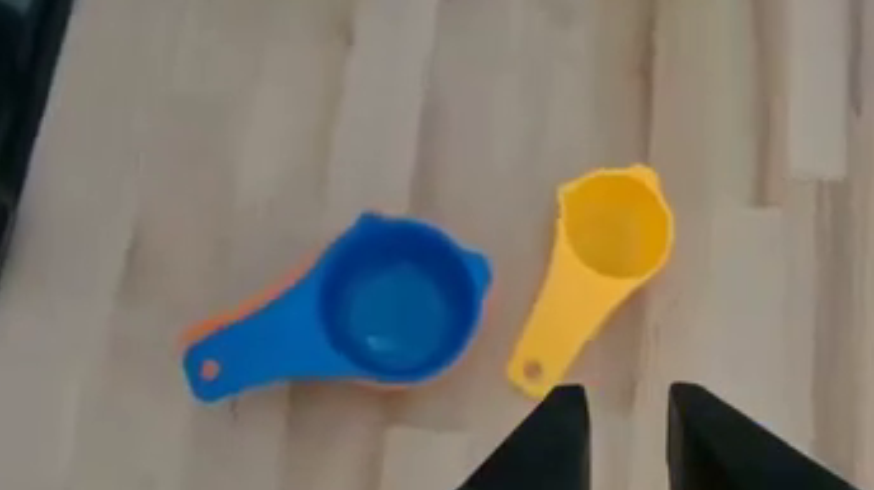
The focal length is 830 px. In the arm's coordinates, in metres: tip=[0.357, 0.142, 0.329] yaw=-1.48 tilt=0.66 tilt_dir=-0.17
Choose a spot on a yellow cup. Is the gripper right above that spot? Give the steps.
Yellow cup: at (611, 232)
Where the gripper would land: (445, 486)
Gap right in the image ≈ 0.084 m
Gap up in the image ≈ 0.139 m
Image right, in the arm's axes = (cos(yaw), sin(yaw)) = (cos(-1.48), sin(-1.48)) = (0.091, -0.996)
Image up, in the arm's axes = (-sin(yaw), cos(yaw)) = (0.996, 0.091)
Move = gap right × image right + gap up × image up = 0.084 × (0.091, -0.996) + 0.139 × (0.996, 0.091) = (0.146, -0.071) m
New position = tip + move = (0.357, 0.142) + (0.146, -0.071) = (0.503, 0.071) m
Distance to move = √(0.146² + (-0.071)²) = 0.162 m
Lined up (within 0.02 m)? 0.162 ≥ 0.02, so no
